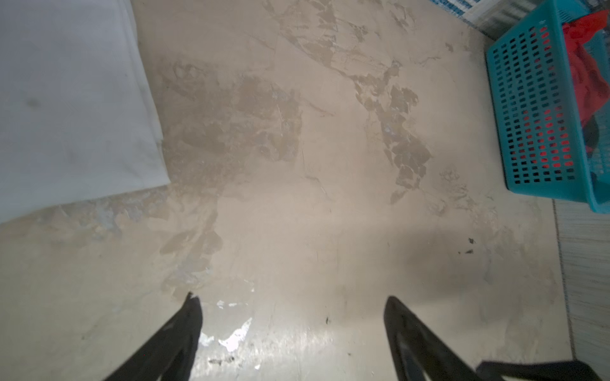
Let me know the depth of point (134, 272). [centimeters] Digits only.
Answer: 16.8
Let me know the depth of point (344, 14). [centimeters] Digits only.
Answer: 29.1
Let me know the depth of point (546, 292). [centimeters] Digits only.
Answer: 44.4
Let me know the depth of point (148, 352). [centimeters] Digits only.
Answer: 6.3
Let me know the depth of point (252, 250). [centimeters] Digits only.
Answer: 20.7
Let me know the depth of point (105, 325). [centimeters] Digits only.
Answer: 15.8
